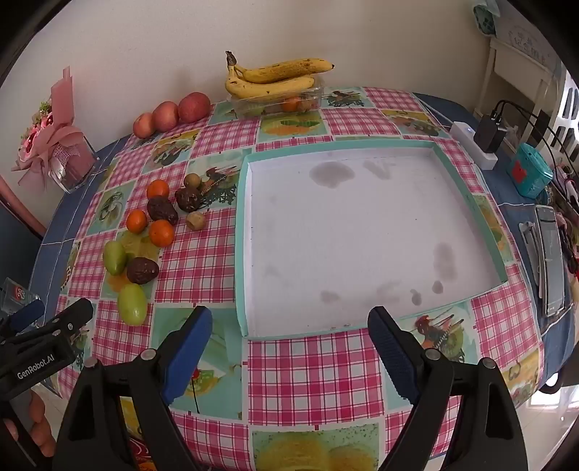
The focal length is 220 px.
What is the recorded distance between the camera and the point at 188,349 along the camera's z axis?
0.257 ft

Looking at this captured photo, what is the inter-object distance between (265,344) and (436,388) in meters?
0.170

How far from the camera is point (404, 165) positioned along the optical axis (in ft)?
0.914

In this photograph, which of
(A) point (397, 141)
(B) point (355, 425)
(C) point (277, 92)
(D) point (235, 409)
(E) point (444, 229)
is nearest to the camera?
(B) point (355, 425)

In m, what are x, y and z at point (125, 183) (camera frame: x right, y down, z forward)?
(-0.338, -0.135, 0.355)

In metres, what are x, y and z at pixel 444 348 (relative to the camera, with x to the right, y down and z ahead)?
(0.157, 0.100, 0.167)

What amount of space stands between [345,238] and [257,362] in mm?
155

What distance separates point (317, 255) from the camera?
230 millimetres

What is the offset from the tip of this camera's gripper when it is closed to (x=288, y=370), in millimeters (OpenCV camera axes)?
(-1, 74, 52)

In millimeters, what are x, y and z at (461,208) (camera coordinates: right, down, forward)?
(237, -56, 232)

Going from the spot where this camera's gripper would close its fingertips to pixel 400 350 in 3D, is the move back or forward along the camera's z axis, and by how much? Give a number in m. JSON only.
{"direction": "back", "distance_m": 0.058}

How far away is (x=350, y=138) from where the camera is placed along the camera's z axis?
1.019ft

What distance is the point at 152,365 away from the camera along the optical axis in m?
0.062

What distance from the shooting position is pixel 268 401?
16.7 cm

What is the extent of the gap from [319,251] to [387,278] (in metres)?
0.076

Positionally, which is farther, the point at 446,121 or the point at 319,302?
the point at 446,121

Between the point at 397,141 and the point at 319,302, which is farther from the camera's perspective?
the point at 397,141

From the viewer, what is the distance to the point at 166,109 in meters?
0.390

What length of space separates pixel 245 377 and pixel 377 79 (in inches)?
25.56

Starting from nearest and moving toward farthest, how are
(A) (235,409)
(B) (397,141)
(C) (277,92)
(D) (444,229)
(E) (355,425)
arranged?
1. (E) (355,425)
2. (A) (235,409)
3. (D) (444,229)
4. (B) (397,141)
5. (C) (277,92)

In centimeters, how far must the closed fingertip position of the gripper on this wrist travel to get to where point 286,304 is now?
8.4

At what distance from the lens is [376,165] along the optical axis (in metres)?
0.283

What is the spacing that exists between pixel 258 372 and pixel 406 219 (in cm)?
23.2

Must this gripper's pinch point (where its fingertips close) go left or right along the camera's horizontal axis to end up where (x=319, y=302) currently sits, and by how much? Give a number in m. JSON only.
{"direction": "right", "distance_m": 0.028}

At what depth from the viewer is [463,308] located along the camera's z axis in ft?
0.594

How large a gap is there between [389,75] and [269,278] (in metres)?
0.568

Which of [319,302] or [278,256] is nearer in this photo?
[319,302]
